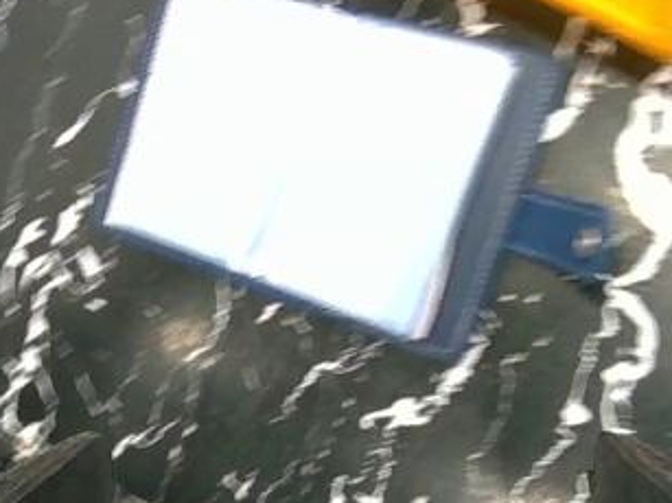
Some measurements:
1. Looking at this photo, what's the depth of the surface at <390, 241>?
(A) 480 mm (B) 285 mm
B
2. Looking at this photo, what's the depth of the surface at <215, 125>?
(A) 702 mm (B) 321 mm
B
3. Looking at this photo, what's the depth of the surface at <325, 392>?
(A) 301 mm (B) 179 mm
A
